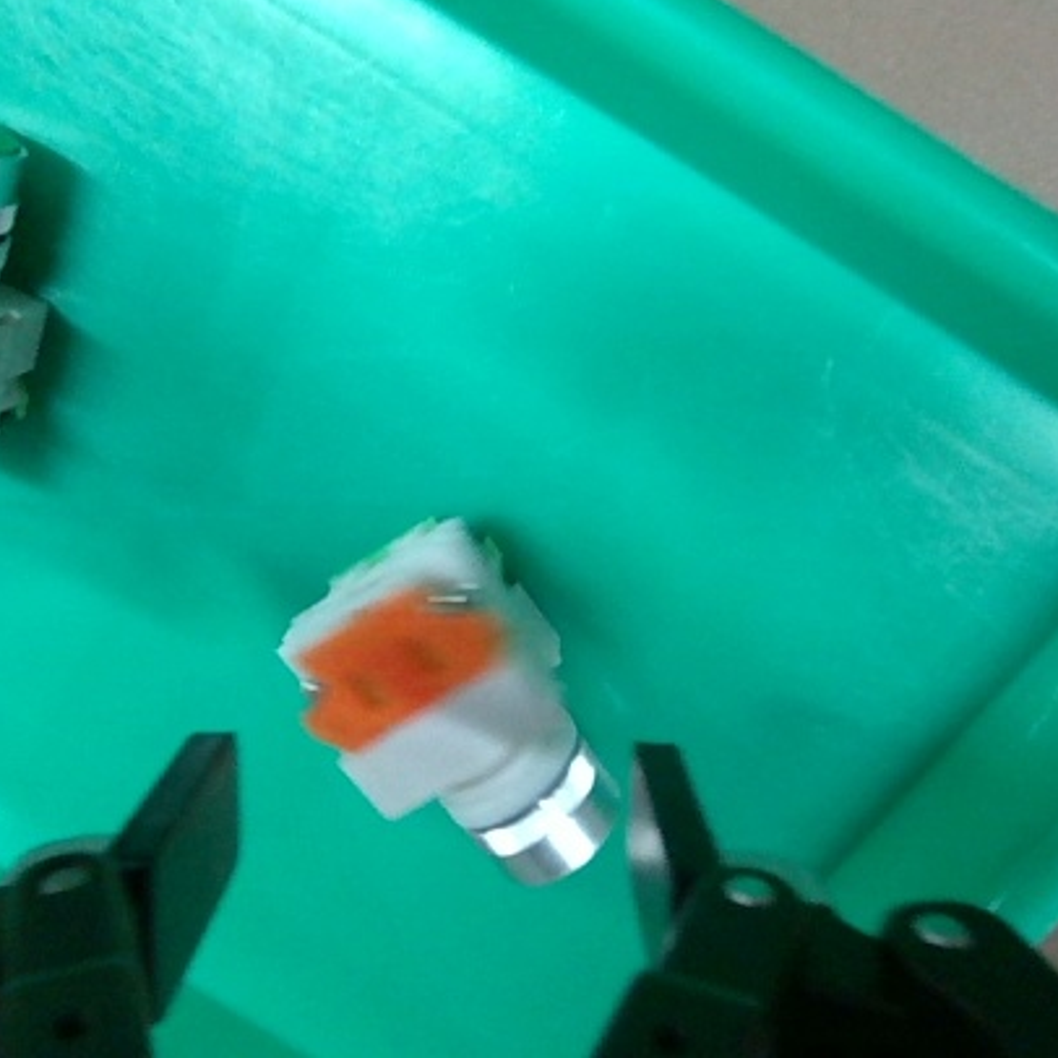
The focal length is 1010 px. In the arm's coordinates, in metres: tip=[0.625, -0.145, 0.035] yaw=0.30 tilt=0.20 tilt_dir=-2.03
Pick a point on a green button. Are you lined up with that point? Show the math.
Green button: pixel (436, 689)
Going straight down, the gripper lands at: (441, 797)
Offset right in the image ≈ -0.001 m
Offset up in the image ≈ 0.020 m
Image right, in the arm's axes = (cos(yaw), sin(yaw)) = (cos(0.30), sin(0.30)) = (0.955, 0.296)
Image up, in the arm's axes = (-sin(yaw), cos(yaw)) = (-0.296, 0.955)
Move = offset right * image right + offset up * image up = -0.001 * (0.955, 0.296) + 0.020 * (-0.296, 0.955) = (-0.007, 0.019) m
New position = tip + move = (0.625, -0.145) + (-0.007, 0.019) = (0.618, -0.126) m
Distance to move = sqrt((-0.007)^2 + 0.019^2) = 0.02025 m
Lined up (within 0.02 m)? 0.02025 >= 0.02, so no
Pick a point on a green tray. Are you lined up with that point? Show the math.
Green tray: pixel (905, 462)
Going straight down, the gripper lands at: (441, 797)
Offset right in the image ≈ 0.077 m
Offset up in the image ≈ 0.054 m
Image right, in the arm's axes = (cos(yaw), sin(yaw)) = (cos(0.30), sin(0.30)) = (0.955, 0.296)
Image up, in the arm's axes = (-sin(yaw), cos(yaw)) = (-0.296, 0.955)
Move = offset right * image right + offset up * image up = 0.077 * (0.955, 0.296) + 0.054 * (-0.296, 0.955) = (0.058, 0.074) m
New position = tip + move = (0.625, -0.145) + (0.058, 0.074) = (0.683, -0.071) m
Distance to move = sqrt(0.058^2 + 0.074^2) = 0.094 m
Lined up (within 0.02 m)? 0.094 >= 0.02, so no
